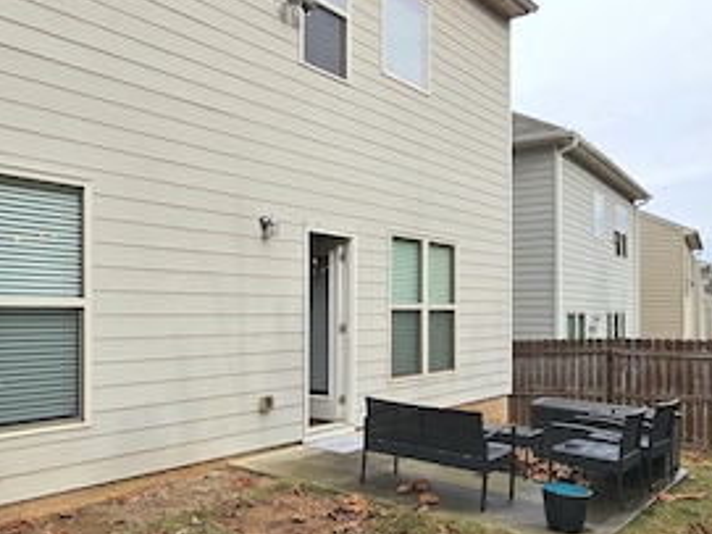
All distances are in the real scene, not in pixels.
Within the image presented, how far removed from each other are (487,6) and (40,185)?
9.21m

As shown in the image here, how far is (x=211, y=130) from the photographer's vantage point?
22.1 feet

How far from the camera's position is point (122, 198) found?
18.9 feet

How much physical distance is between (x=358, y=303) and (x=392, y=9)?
161 inches

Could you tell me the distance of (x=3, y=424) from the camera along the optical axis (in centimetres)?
472

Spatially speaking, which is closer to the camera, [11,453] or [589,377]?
[11,453]

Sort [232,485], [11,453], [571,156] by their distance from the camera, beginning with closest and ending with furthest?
[11,453] → [232,485] → [571,156]

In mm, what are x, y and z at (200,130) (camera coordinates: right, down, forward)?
(-1522, -1295, 6626)

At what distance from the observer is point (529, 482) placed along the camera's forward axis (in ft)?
22.7

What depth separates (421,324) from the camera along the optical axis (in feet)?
32.5

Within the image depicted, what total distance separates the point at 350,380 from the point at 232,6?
14.3 ft

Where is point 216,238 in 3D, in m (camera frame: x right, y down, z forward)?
(-1.40, -0.27, 6.74)

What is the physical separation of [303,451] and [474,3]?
7.96 meters

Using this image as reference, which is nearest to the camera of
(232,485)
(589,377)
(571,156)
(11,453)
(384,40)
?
(11,453)

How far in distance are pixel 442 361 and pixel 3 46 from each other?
23.9 feet

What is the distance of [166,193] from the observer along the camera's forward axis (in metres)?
6.20

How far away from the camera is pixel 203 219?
659 centimetres

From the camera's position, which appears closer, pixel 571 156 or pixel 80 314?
pixel 80 314

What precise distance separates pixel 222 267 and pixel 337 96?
2870 mm

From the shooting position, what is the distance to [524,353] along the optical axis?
539 inches

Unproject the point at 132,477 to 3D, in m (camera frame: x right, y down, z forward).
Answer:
(-1.94, 1.82, 5.70)

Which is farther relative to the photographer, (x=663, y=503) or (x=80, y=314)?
(x=663, y=503)

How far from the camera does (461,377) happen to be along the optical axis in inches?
425
